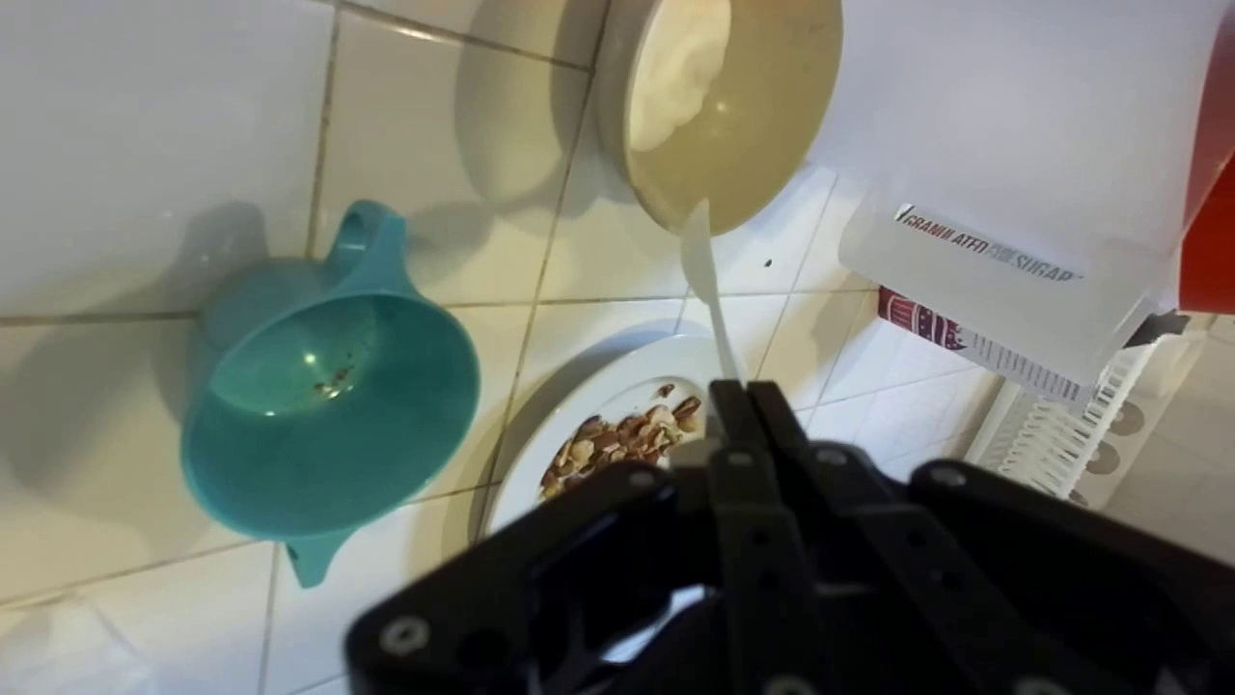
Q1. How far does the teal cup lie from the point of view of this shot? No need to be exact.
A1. 285 millimetres.

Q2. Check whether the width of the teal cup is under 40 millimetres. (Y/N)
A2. N.

